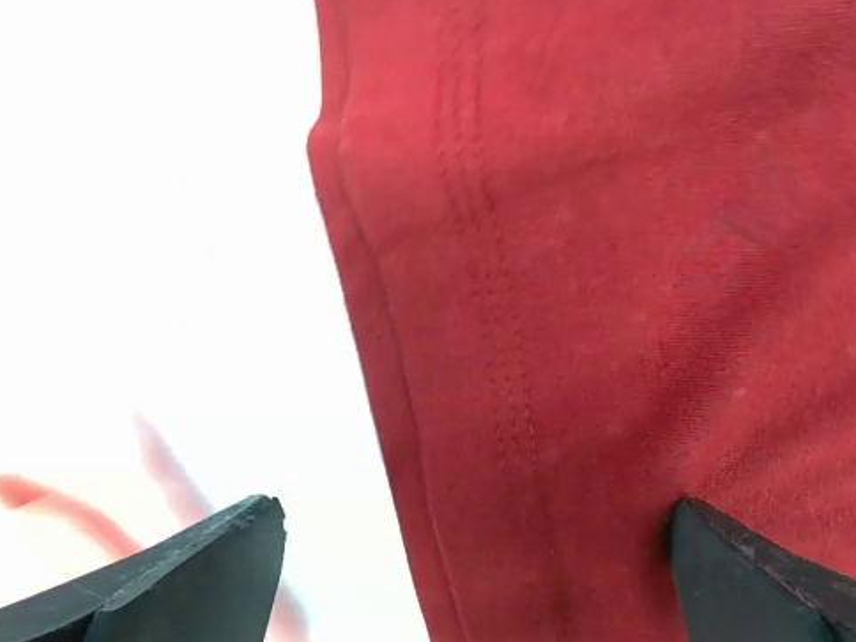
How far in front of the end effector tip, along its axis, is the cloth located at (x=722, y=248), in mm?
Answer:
Approximately 20 mm
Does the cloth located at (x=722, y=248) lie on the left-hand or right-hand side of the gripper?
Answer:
Right
